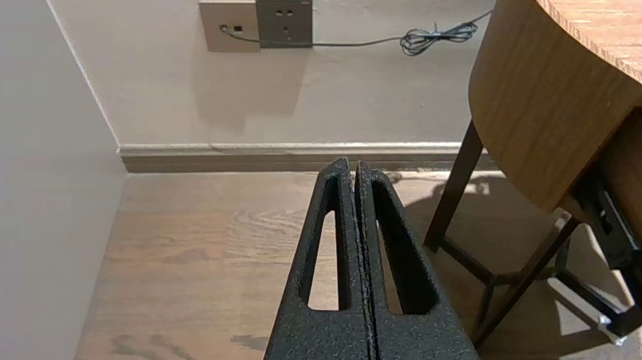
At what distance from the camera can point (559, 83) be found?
33.7 centimetres

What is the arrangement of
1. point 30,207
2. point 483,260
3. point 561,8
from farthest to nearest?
point 483,260 → point 30,207 → point 561,8

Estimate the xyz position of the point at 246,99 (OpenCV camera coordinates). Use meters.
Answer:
(-0.128, -0.135, 0.777)

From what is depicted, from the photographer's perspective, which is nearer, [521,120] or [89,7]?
[521,120]

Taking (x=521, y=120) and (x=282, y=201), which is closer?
(x=521, y=120)

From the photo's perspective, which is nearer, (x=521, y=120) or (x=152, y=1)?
(x=521, y=120)

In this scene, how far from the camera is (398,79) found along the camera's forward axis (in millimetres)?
761

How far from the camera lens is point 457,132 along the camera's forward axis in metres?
0.868

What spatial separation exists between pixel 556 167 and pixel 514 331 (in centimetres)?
44.8

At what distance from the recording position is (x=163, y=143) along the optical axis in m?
0.847

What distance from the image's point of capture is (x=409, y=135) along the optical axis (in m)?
0.863

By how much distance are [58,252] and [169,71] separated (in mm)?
317

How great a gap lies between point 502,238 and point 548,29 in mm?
564

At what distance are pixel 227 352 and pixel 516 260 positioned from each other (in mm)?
514

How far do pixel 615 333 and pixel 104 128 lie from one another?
0.902m

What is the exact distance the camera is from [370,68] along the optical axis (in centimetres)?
74.1

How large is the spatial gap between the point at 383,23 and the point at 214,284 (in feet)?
1.613

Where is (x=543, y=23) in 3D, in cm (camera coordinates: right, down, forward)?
(16.2, -11.4, 33.5)

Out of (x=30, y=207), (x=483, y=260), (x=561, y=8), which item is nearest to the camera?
(x=561, y=8)

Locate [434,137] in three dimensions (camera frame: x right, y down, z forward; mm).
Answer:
(216, -79, 874)

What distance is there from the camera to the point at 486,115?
1.388ft

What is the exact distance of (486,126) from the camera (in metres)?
0.426

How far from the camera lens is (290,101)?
31.00 inches
